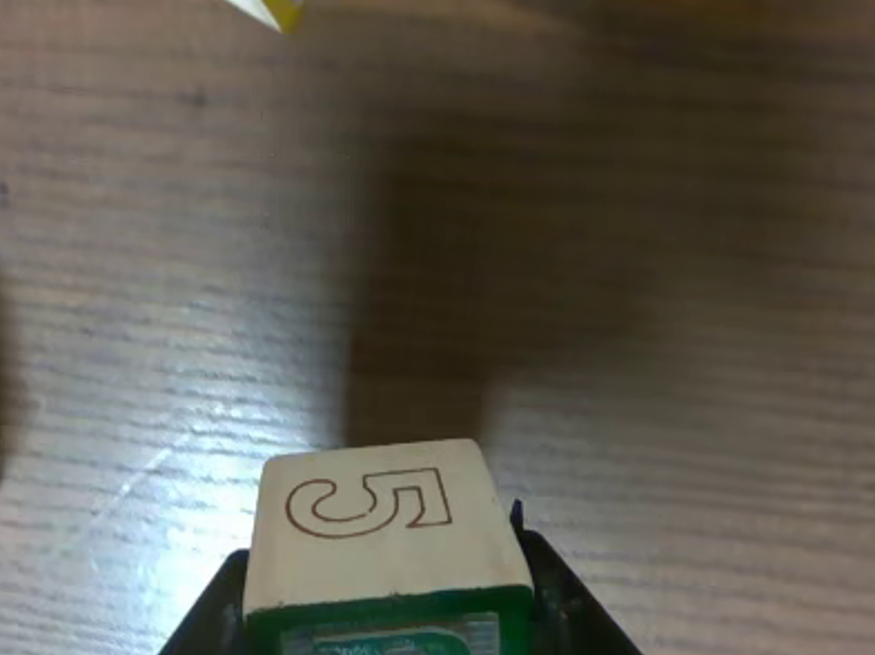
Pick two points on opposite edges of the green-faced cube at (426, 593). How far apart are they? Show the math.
Actual size ≈ 3.0 cm
Edge pixels: (246, 593), (531, 593)
Size in the image = 531 - 246 = 285 px
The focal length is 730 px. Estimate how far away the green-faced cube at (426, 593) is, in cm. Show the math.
Depth = focal length × actual size / size in the image = 730 × 3.0 / 285 = 7.7 cm
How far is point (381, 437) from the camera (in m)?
0.128
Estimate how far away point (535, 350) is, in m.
0.124
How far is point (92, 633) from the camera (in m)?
0.138
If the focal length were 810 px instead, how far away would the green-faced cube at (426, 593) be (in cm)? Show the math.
Depth = focal length × actual size / size in the image = 810 × 3.0 / 285 = 8.5 cm
